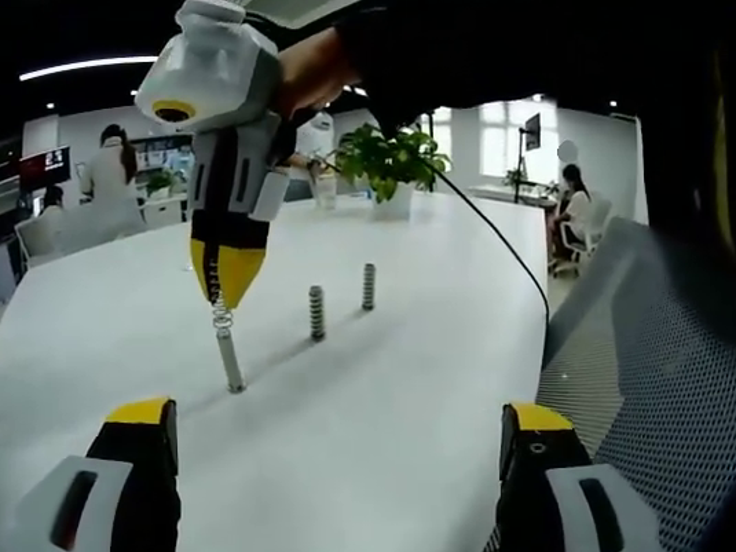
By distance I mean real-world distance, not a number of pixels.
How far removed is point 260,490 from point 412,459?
10.0 cm

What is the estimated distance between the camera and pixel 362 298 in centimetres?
40.2

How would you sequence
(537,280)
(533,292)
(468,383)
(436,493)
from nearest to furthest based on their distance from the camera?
(436,493), (468,383), (533,292), (537,280)

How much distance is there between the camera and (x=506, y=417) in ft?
0.306

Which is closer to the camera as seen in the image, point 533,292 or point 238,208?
point 238,208

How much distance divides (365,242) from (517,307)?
0.395 m

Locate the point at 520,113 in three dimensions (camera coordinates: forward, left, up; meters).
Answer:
(4.281, -2.915, 2.983)

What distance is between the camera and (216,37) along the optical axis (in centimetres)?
9.7

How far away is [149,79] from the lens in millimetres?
96

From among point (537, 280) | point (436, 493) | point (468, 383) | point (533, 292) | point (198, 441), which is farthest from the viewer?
point (537, 280)

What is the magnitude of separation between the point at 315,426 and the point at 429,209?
116.6 centimetres

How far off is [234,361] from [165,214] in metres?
2.997

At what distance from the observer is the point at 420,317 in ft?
1.156

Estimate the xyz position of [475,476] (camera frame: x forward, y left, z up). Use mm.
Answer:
(148, -73, -131)

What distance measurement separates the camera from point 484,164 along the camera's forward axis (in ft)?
15.901

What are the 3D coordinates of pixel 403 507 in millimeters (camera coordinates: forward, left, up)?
(131, -24, -136)

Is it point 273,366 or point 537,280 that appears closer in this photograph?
point 273,366

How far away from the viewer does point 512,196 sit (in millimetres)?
3022

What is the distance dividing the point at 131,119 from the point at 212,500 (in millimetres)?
6311

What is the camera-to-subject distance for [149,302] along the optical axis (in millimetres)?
353

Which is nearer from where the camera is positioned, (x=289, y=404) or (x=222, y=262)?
(x=222, y=262)

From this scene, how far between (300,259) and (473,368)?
1.307 feet

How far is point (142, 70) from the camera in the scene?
2.842 m
